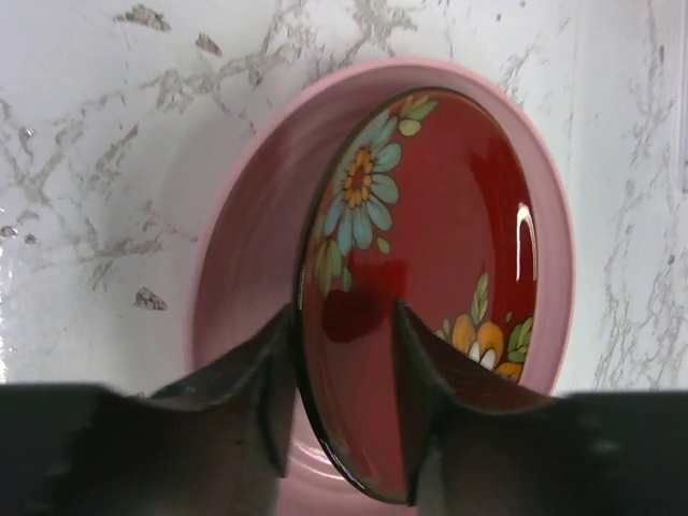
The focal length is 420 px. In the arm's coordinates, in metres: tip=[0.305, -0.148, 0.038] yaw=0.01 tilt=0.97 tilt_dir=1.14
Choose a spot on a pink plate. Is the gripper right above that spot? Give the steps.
Pink plate: at (252, 241)
Spot straight below the gripper: (345, 312)
Gap right in the image: about -0.026 m
Gap up in the image: about 0.025 m
Image right, in the arm's axes = (cos(yaw), sin(yaw)) = (cos(0.01), sin(0.01)) = (1.000, 0.010)
Image up, in the arm's axes = (-sin(yaw), cos(yaw)) = (-0.010, 1.000)
Move = gap right * image right + gap up * image up = -0.026 * (1.000, 0.010) + 0.025 * (-0.010, 1.000) = (-0.026, 0.025) m
Goal = tip + move = (0.305, -0.148) + (-0.026, 0.025) = (0.279, -0.123) m
Distance to move = sqrt((-0.026)^2 + 0.025^2) = 0.036 m
Lined up (within 0.02 m)? 0.036 >= 0.02, so no
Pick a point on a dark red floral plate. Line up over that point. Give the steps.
Dark red floral plate: at (421, 220)
Spot straight below the gripper: (345, 312)
Gap right in the image: about 0.037 m
Gap up in the image: about 0.034 m
Image right, in the arm's axes = (cos(yaw), sin(yaw)) = (cos(0.01), sin(0.01)) = (1.000, 0.010)
Image up, in the arm's axes = (-sin(yaw), cos(yaw)) = (-0.010, 1.000)
Move = gap right * image right + gap up * image up = 0.037 * (1.000, 0.010) + 0.034 * (-0.010, 1.000) = (0.037, 0.034) m
Goal = tip + move = (0.305, -0.148) + (0.037, 0.034) = (0.342, -0.114) m
Distance to move = sqrt(0.037^2 + 0.034^2) = 0.050 m
Lined up already (within 0.02 m)? 0.050 >= 0.02, so no
